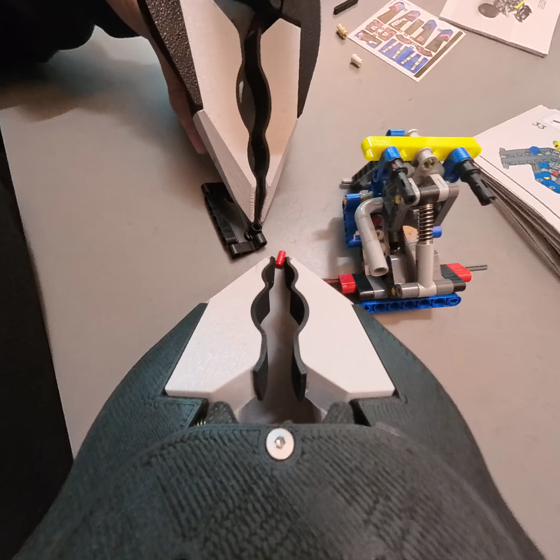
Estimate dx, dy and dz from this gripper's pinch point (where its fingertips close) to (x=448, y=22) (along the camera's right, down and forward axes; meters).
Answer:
(0.163, -0.235, 0.075)

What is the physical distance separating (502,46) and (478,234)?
20.6 centimetres

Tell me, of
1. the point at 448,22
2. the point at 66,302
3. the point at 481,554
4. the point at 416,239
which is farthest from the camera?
the point at 448,22

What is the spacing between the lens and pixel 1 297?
0.125 meters

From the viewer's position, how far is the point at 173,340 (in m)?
0.078

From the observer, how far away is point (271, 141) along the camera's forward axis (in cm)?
13.6

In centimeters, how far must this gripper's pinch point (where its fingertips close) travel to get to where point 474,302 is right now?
13.1

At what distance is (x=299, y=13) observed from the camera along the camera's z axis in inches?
4.81

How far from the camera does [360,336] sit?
8.0cm

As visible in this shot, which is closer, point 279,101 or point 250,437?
point 250,437

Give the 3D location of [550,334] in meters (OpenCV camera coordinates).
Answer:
(0.172, 0.035, 0.149)

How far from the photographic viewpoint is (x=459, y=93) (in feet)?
0.665

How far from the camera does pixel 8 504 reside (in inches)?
3.76

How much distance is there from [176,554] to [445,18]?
39.2 cm

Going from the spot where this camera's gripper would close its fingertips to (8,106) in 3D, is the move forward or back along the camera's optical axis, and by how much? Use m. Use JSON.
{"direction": "forward", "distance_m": 0.028}

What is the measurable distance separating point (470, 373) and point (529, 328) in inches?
2.05

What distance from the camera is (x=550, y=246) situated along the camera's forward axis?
16.2 cm

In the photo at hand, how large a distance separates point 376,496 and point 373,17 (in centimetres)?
35.0

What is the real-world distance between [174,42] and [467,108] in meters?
0.230

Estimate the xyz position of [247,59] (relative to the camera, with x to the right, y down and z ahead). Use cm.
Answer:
(-1.8, -11.9, 12.6)

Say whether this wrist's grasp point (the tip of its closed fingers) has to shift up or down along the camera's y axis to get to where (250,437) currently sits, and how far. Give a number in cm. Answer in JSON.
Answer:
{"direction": "down", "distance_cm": 4.8}

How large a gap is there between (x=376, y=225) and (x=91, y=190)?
0.193 metres

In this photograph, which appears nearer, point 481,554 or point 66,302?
point 481,554

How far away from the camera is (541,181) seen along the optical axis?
0.165 m

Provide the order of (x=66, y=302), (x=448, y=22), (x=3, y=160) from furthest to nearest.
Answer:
(x=448, y=22), (x=3, y=160), (x=66, y=302)

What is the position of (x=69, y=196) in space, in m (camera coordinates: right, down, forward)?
(-0.146, -0.058, 0.163)

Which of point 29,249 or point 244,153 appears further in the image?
point 29,249
